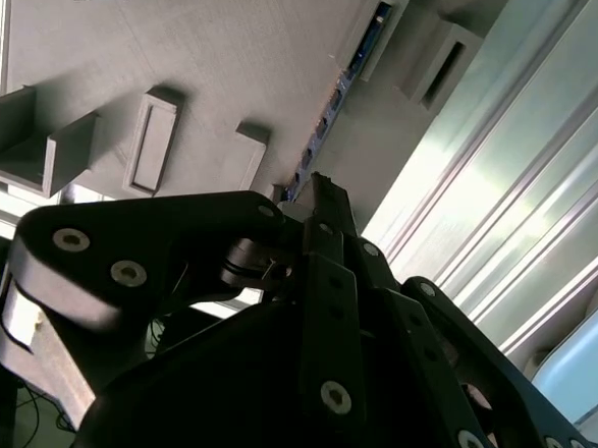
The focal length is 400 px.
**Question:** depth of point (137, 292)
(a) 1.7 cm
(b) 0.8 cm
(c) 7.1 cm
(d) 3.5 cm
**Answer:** (c)

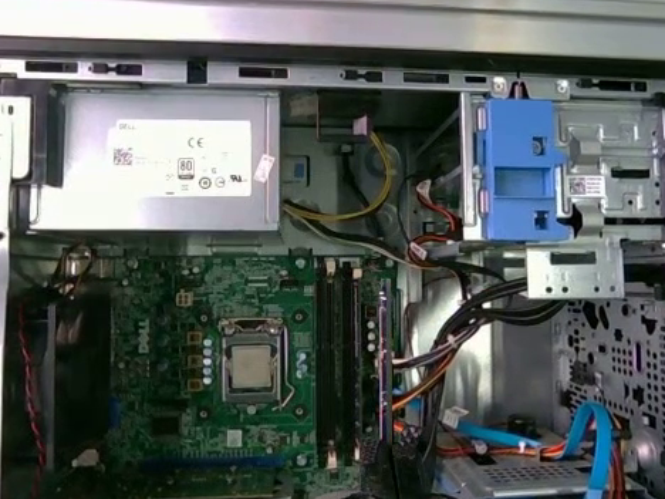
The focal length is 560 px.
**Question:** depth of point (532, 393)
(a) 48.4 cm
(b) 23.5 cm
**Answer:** (a)

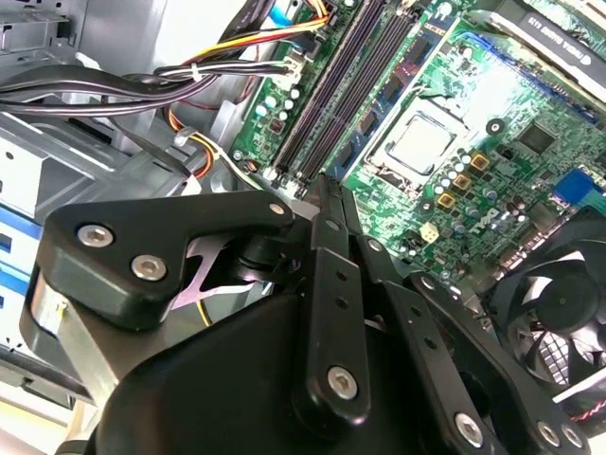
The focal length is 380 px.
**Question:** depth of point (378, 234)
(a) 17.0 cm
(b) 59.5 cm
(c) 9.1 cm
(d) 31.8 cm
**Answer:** (d)

